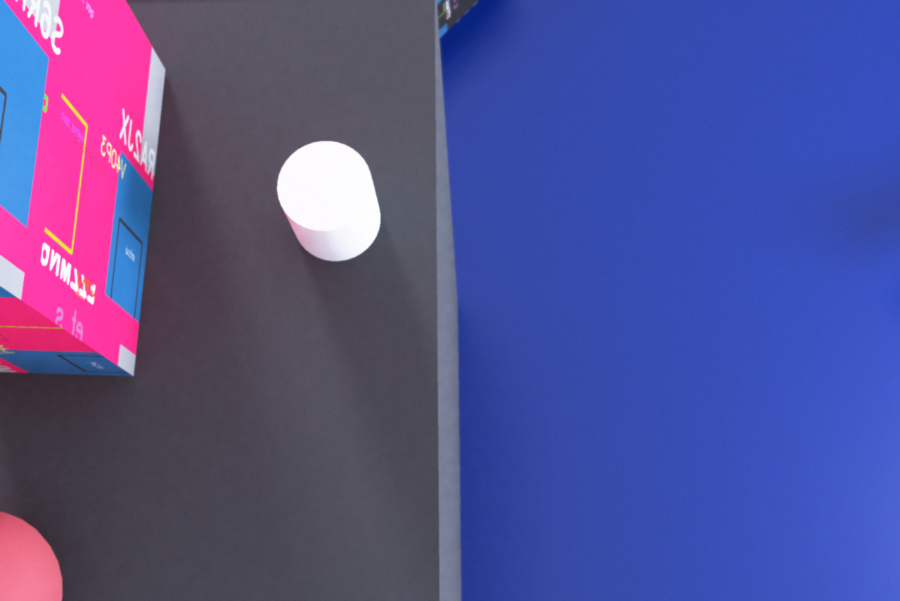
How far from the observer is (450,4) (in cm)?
73.8

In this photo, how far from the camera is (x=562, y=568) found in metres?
0.680

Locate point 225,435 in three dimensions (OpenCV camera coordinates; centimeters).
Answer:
(-5.8, 3.5, 31.1)

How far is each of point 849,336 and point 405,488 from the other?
18.71 inches

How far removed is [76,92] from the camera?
0.871 ft

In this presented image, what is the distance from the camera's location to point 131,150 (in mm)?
307

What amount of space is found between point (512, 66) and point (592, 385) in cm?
21.0

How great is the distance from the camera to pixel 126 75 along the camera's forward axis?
0.988ft

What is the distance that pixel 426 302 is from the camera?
318 millimetres

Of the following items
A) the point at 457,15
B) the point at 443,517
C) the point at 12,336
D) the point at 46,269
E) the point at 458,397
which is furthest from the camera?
the point at 457,15

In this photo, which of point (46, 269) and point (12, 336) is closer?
point (46, 269)

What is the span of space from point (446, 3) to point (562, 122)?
10.2 cm

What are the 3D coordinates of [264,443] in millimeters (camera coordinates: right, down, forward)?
(-48, 37, 310)

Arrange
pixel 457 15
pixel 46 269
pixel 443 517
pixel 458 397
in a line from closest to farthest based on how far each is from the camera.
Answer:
pixel 46 269 < pixel 443 517 < pixel 458 397 < pixel 457 15

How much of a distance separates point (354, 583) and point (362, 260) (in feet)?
0.278

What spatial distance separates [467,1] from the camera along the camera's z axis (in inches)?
29.77

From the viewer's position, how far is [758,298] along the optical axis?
71.7 cm

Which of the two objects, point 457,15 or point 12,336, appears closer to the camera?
point 12,336

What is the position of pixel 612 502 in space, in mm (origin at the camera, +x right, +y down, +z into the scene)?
(94, 117, 689)

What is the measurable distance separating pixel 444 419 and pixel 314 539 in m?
0.076

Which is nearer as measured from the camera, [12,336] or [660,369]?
[12,336]

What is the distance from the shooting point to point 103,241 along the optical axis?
0.287m
